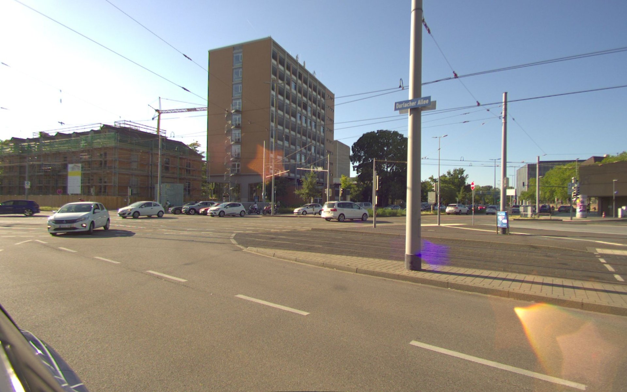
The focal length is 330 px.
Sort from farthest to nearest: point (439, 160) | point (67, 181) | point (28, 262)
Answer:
point (67, 181) → point (439, 160) → point (28, 262)

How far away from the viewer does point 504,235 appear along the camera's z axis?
1721cm

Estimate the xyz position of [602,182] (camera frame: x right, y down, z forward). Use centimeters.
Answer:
(4278, -177, 4745)

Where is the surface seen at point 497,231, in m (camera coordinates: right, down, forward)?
(11.82, 2.19, 20.36)

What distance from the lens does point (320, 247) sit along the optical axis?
39.4ft

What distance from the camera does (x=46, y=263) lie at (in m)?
7.88

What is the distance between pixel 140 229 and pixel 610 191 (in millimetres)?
59470

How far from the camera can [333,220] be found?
26.8 meters

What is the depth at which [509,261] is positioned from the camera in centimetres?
977

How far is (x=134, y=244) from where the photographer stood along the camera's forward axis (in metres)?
12.1

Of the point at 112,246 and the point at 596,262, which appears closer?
the point at 596,262

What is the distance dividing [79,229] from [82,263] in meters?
8.93

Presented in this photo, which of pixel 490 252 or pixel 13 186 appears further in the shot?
pixel 13 186

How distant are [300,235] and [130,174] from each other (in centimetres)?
4874

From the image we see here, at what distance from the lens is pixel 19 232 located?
52.6 feet

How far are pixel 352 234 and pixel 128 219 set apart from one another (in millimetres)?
20182

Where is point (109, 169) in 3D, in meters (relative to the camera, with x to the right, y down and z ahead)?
(-32.75, -4.07, 53.51)

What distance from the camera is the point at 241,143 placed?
76.8 metres

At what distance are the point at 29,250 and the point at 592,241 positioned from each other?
21.2m

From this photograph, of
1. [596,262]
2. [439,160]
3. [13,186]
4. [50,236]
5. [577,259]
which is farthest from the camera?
[13,186]

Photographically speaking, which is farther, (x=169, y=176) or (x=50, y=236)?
(x=169, y=176)

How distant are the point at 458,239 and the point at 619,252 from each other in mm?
5292

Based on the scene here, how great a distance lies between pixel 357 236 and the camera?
16190mm
